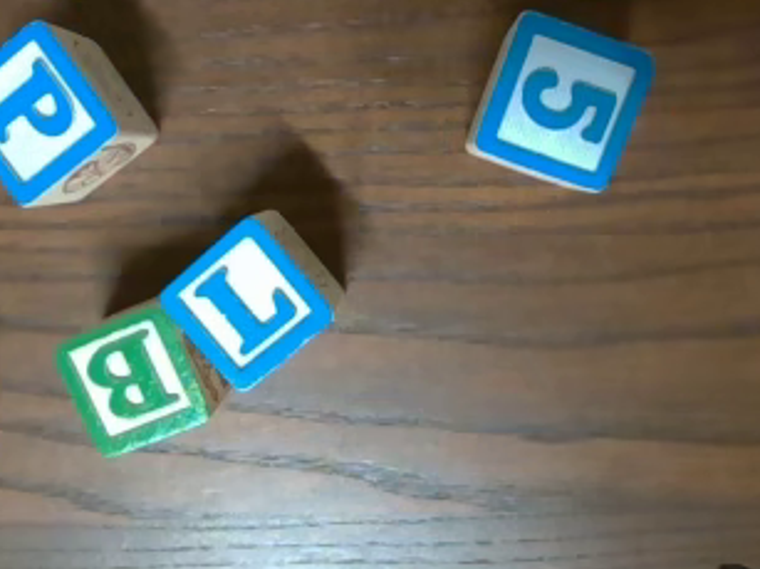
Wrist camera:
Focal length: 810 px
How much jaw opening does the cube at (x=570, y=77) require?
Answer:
About 31 mm.
